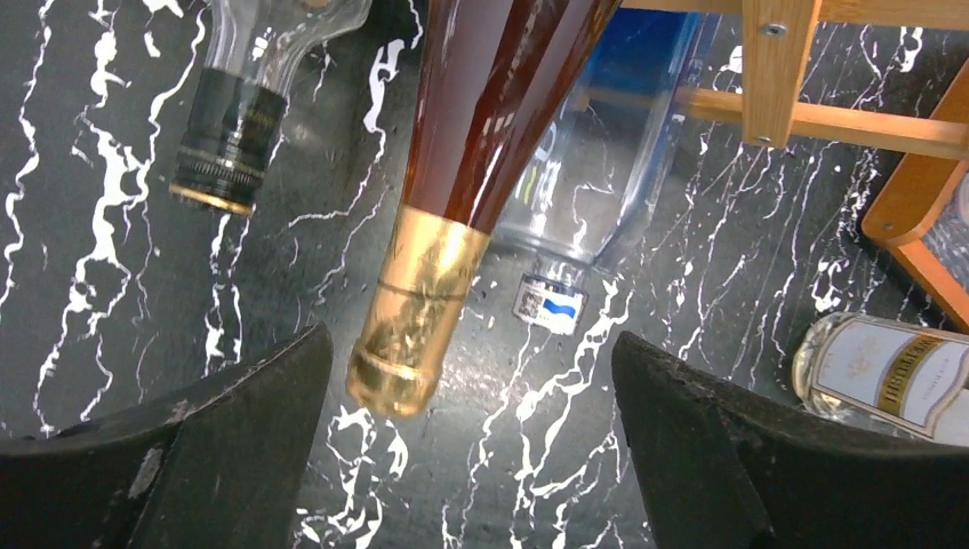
- Suppose someone stood far beyond both objects, looking straight back toward the camera. Which would be nearer to them, the wine bottle at (506,46) or the labelled bottle at (879,372)?
- the labelled bottle
- Would moving the wine bottle at (506,46) rightward in the camera view bring it horizontally closer to the labelled bottle at (879,372)?
- yes
- A curtain drawn across the picture starting from the right side would cover which first, the labelled bottle at (879,372) or the wine bottle at (506,46)?
- the labelled bottle
- In standard image coordinates, where y grows downward, which of the wine bottle at (506,46) or the labelled bottle at (879,372) has the larger y value?
- the labelled bottle
- Suppose the wine bottle at (506,46) and the labelled bottle at (879,372) traded spots. Would the wine bottle at (506,46) then be nearer the camera than the labelled bottle at (879,372)?
- no
